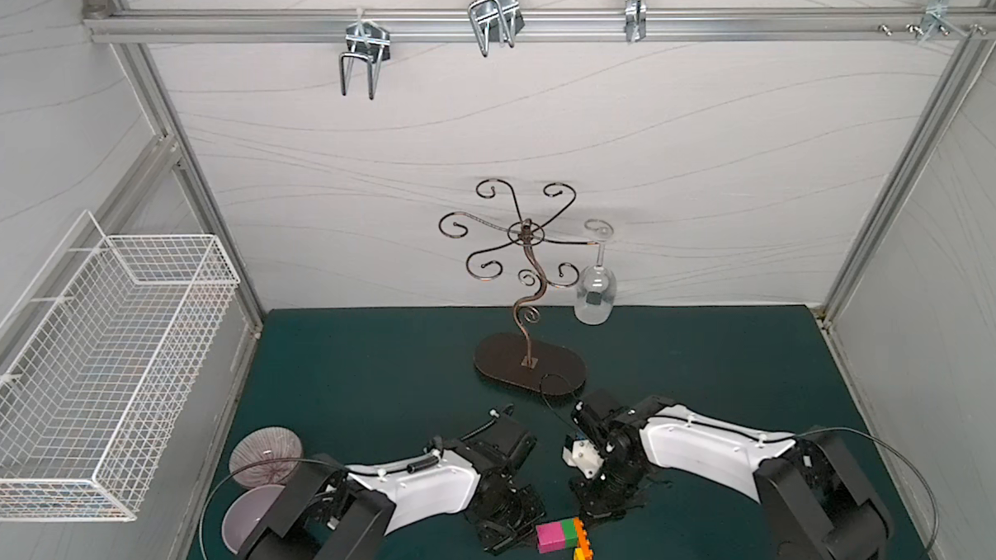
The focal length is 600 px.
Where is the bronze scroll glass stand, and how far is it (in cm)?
(516, 360), 112.9 cm
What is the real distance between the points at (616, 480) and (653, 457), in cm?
12.2
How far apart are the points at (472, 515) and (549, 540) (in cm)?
15.8
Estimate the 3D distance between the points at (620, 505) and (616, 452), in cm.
14.2
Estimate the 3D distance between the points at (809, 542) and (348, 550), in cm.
38.8
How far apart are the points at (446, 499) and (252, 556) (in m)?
0.19
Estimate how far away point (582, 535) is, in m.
0.91
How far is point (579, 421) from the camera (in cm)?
83.4
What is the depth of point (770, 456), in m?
0.56
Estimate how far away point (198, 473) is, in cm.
105.4
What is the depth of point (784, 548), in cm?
55.0
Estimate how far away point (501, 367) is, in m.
1.14
